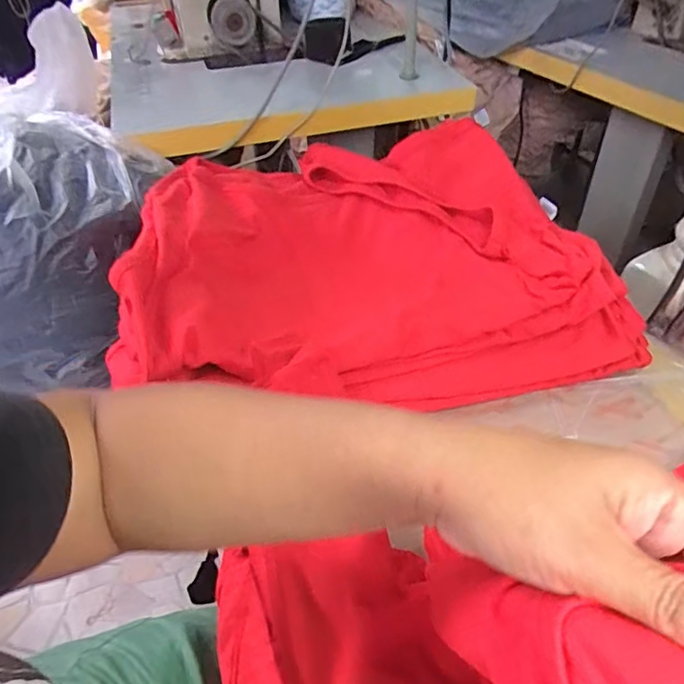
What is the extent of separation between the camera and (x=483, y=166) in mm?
634

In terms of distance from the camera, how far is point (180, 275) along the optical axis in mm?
499

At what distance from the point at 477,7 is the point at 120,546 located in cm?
100.0

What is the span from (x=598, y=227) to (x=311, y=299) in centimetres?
82.8

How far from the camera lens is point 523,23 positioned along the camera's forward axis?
0.968 m

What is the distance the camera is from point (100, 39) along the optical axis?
156.6cm

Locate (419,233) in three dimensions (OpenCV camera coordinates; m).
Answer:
(0.092, -0.127, 0.637)

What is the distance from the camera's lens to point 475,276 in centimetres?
57.6

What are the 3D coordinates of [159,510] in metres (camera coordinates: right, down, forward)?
(-0.088, 0.081, 0.261)

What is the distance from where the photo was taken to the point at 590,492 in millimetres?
177

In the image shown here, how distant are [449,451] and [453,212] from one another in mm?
491

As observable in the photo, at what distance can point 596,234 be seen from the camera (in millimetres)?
1138

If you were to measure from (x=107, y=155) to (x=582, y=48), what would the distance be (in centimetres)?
81.4

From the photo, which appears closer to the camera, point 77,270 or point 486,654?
point 486,654

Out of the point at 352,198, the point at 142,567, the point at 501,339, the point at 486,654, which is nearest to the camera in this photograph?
the point at 486,654

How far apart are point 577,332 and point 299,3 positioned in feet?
2.713

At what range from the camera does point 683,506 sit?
0.175m

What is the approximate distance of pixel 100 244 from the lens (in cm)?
63.1

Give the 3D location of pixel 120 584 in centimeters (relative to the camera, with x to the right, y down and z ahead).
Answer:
(-42.0, 46.1, 102.5)

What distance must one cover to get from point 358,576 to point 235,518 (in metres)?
0.108

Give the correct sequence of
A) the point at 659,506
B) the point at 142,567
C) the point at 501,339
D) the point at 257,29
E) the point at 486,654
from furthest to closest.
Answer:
the point at 142,567
the point at 257,29
the point at 501,339
the point at 486,654
the point at 659,506

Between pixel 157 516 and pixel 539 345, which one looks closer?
pixel 157 516
